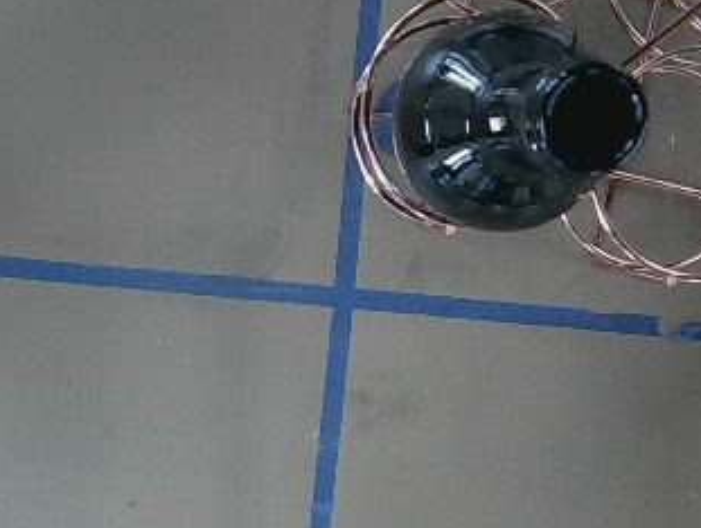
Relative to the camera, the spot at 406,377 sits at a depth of 50.2 centimetres.
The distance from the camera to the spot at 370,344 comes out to 50.0 centimetres.
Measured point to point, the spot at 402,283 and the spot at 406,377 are 4.6 centimetres apart.
